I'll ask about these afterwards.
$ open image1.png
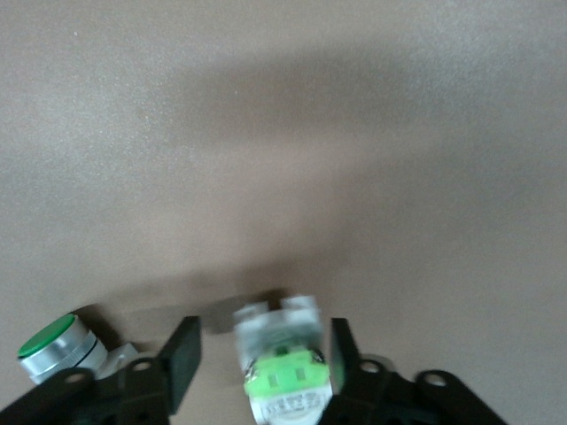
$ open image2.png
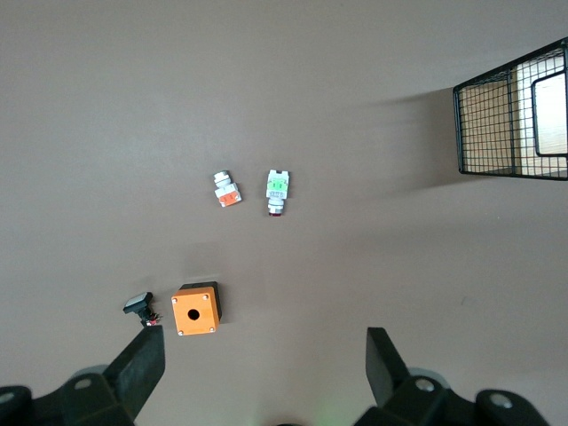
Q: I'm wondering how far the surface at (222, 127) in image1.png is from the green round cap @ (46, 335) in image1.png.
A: 119mm
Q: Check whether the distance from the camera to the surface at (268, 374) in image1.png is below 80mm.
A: nope
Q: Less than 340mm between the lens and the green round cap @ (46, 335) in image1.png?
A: yep
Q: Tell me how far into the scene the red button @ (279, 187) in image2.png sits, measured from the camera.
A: 622mm
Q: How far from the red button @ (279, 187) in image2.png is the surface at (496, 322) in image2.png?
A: 521mm
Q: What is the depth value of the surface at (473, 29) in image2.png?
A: 601mm
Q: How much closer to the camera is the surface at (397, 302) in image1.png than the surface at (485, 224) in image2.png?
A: 484mm
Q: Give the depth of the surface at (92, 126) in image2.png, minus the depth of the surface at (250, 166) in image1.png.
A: 486mm
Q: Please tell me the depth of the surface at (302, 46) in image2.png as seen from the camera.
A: 609mm
